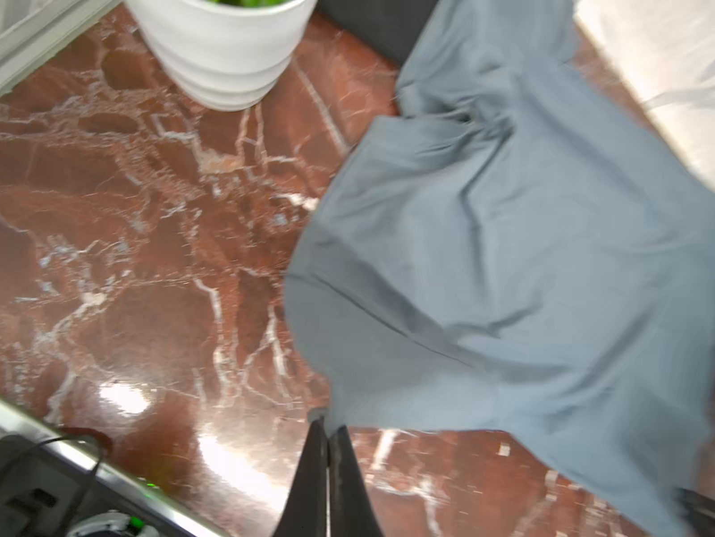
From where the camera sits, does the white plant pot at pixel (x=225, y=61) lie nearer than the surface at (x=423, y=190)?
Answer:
yes
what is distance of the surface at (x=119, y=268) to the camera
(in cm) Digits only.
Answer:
21
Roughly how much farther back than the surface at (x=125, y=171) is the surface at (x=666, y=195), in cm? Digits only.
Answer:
29
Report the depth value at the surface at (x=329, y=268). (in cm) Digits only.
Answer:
27
